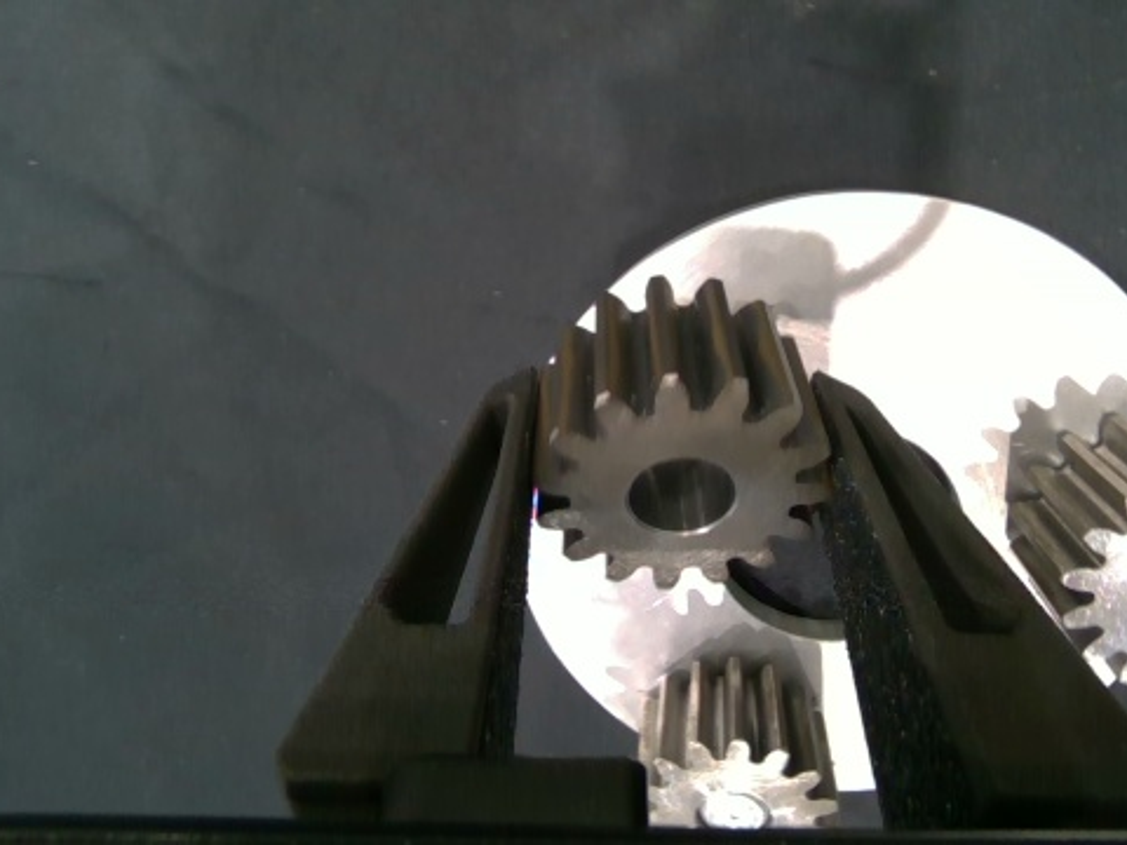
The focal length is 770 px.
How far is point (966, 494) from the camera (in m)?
0.151
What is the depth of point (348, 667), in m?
0.072
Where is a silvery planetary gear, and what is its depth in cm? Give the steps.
Pixel: (684, 442)
Endpoints: (537, 427), (826, 440)
Size in pixels = √((826 - 537)² + (440 - 427)²) = 289 px
True size ≈ 4.0 cm
Distance from the camera = focal length × true size / size in pixels = 770 × 4.0 / 289 = 10.7 cm
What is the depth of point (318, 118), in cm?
14.6
